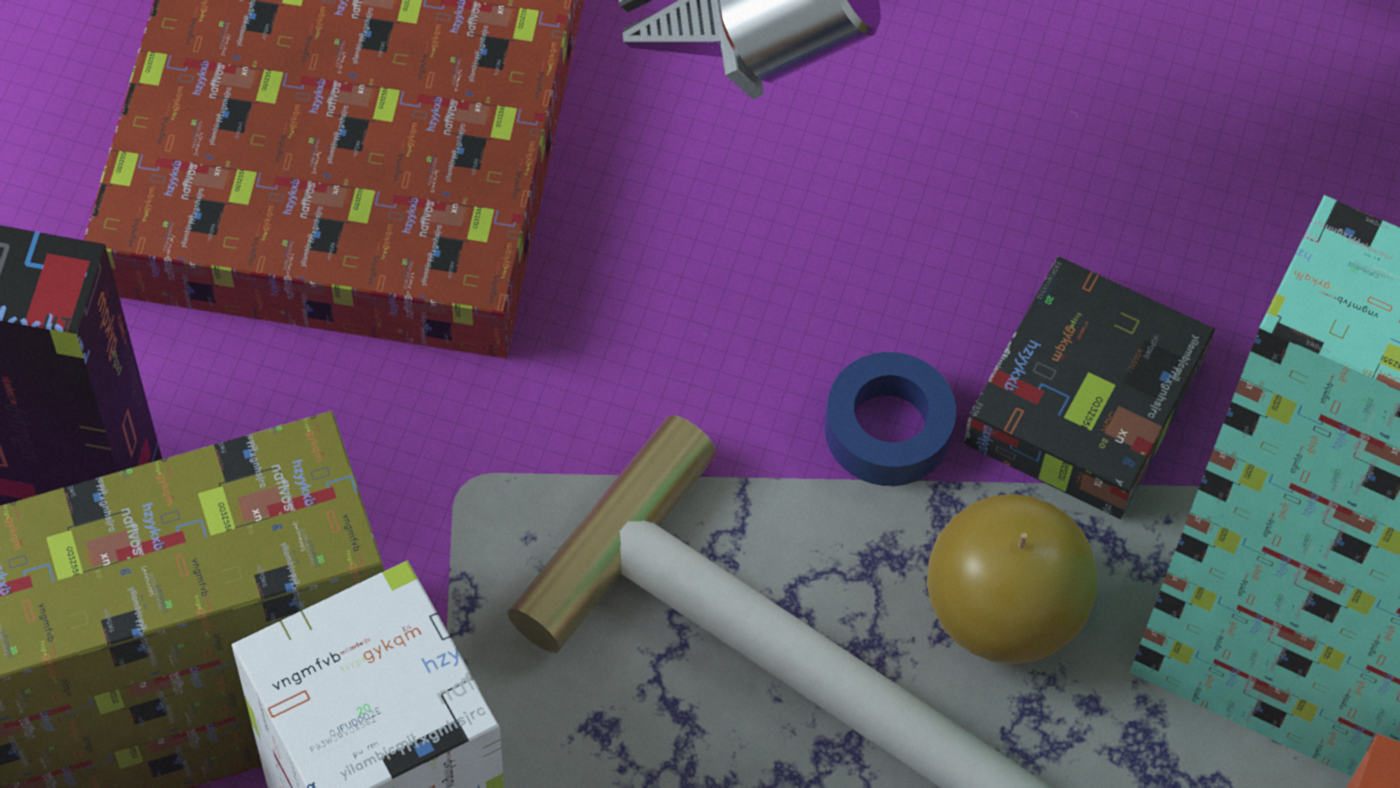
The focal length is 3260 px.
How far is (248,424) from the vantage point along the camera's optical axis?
54.47 inches

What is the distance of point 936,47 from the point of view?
148.1cm

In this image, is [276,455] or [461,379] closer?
[276,455]

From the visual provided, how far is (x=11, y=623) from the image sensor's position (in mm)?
1169

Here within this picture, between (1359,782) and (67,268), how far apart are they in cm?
52.6

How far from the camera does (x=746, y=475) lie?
1.38 metres

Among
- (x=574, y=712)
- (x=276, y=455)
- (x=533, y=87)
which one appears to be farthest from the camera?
(x=533, y=87)

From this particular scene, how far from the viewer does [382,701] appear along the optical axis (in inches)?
44.14

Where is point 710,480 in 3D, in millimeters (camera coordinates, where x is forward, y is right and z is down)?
(1377, 4, 37)

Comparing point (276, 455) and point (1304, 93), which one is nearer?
point (276, 455)

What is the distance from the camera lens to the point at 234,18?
56.23 inches

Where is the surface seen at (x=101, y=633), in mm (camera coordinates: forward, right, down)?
(1168, -215, 86)

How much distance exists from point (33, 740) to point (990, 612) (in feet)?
1.23

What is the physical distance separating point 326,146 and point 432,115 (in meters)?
0.05

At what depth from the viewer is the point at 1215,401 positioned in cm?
140.2

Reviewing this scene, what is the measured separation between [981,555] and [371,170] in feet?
1.03

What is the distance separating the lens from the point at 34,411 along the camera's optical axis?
1254 mm

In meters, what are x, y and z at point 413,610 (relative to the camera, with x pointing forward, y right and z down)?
(1.137, -0.100, 0.076)

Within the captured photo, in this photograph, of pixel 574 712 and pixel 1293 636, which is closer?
pixel 1293 636

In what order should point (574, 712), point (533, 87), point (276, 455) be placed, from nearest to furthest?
point (276, 455) → point (574, 712) → point (533, 87)

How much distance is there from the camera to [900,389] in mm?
1391

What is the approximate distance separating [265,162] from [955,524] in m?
0.34

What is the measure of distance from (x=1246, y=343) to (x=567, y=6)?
0.33m
